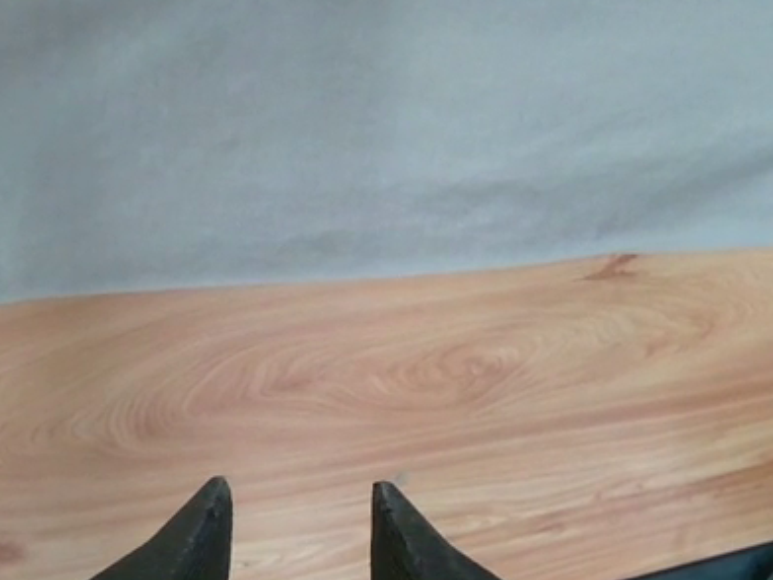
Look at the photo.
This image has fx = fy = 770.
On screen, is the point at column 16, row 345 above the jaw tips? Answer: Yes.
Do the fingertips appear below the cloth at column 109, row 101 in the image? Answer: Yes.
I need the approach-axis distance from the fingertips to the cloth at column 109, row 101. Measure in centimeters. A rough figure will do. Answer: 12 centimeters.
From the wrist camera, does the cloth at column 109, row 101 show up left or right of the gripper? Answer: Left.
